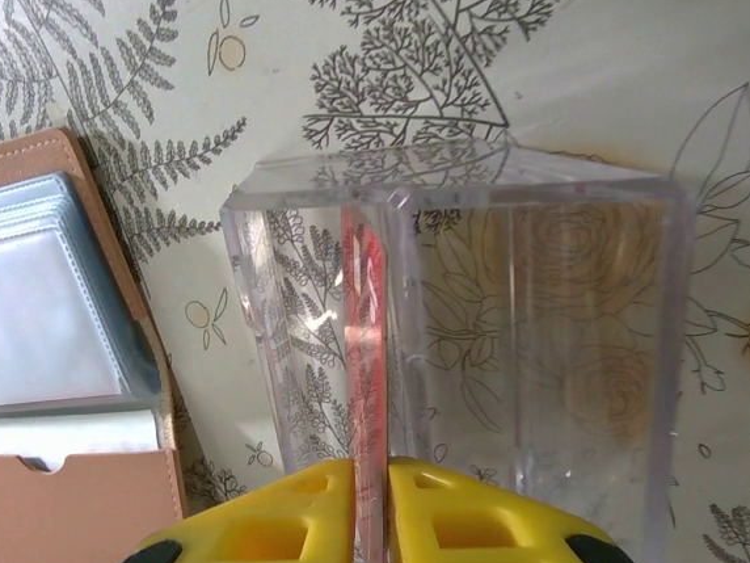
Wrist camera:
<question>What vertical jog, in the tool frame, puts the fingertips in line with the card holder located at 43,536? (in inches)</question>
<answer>Down 3.3 inches.</answer>
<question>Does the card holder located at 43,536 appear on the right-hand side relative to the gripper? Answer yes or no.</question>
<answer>No.</answer>
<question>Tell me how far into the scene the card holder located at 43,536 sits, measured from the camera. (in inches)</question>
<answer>7.0 inches.</answer>
